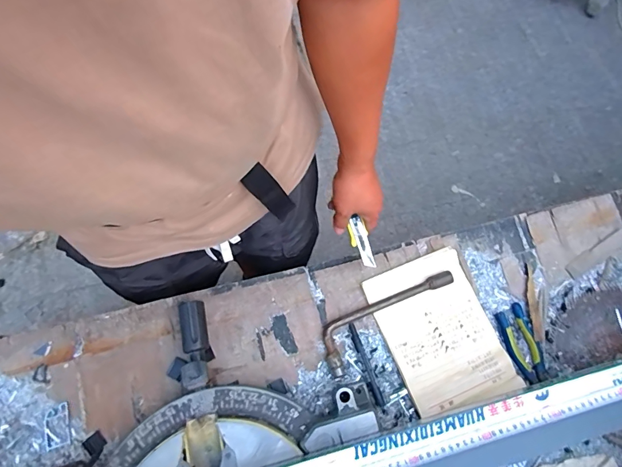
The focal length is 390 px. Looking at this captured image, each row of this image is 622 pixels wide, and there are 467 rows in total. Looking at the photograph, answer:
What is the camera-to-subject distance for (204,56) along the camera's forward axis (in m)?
0.228

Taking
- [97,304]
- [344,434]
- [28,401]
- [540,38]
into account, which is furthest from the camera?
[540,38]

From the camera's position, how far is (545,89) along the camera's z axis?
62.90 inches

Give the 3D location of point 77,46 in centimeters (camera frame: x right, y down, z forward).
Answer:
(-11.6, -9.3, 20.2)

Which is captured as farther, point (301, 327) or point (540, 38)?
point (540, 38)

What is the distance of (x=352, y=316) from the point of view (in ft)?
2.127

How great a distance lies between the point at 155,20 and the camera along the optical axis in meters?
0.199

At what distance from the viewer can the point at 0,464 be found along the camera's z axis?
1.953 feet

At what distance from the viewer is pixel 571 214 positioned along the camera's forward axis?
0.715 meters

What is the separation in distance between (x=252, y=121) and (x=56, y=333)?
0.571 meters

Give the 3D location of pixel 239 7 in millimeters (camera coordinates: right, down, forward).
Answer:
(-37, -119, 209)

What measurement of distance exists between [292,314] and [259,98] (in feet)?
1.476

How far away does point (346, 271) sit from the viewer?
2.257ft

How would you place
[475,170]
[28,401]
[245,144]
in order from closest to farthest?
[245,144], [28,401], [475,170]

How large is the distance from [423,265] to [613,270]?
356 mm

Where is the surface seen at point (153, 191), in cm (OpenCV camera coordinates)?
(-12.5, -3.3, 32.1)

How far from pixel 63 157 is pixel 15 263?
4.923 feet

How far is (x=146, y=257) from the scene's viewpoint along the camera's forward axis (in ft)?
1.795

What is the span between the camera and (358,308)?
0.665 m

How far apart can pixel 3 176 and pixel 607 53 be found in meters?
2.129

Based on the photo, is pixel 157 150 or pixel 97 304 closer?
pixel 157 150

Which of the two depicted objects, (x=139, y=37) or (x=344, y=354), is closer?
(x=139, y=37)

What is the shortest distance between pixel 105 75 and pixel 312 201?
0.465 meters
